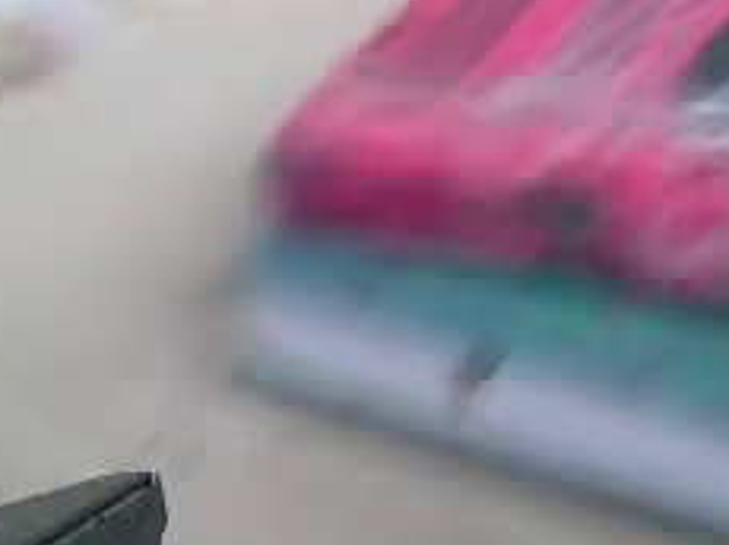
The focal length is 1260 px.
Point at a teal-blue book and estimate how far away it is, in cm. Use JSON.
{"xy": [695, 416], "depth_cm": 28.1}
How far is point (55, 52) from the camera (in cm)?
52.2
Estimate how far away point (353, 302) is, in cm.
32.6
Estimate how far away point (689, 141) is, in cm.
31.7
